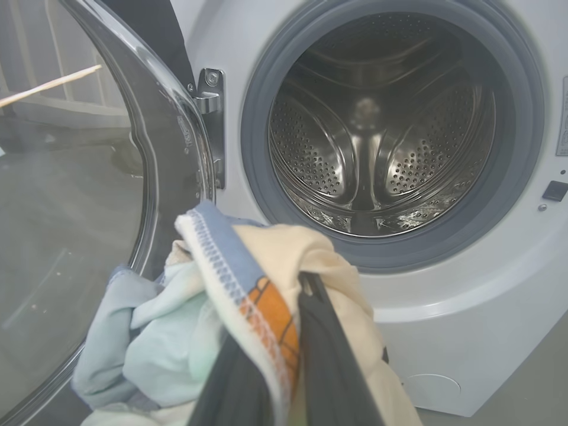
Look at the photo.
Quick one: depth of point (499, 99)?
30.3 centimeters
Check whether the distance from the camera to point (261, 147) is below 20 centimeters.
no
Point (524, 144) is how far from the camera?
29.1 centimeters
How far is point (508, 209) from where the picture was taken?
32.7 centimeters
Pick the nearer of point (402, 81) and point (464, 398).
point (464, 398)
Please report the distance between the lens and point (170, 156).
22.5 centimeters
